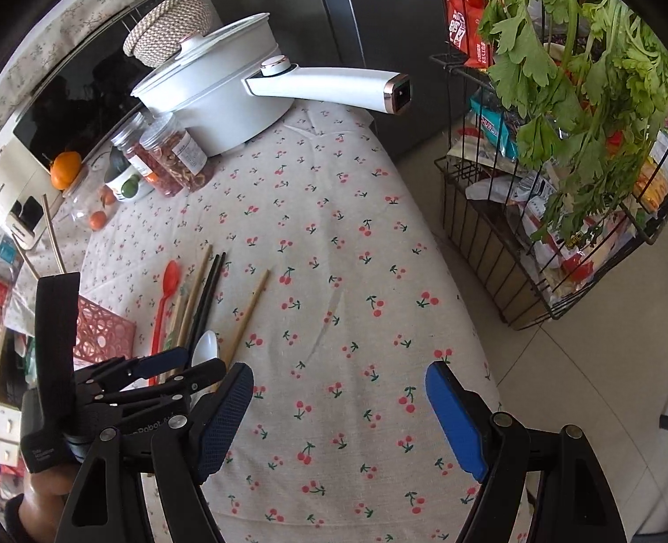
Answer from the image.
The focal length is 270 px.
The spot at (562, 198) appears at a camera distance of 13.8 centimetres.
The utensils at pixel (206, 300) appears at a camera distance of 25.9 centimetres.
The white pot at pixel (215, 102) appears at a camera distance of 28.2 centimetres.
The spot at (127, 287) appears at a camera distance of 30.9 centimetres.
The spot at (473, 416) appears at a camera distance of 7.0 centimetres.
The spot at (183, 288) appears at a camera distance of 26.6 centimetres.
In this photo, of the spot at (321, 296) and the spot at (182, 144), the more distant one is the spot at (182, 144).
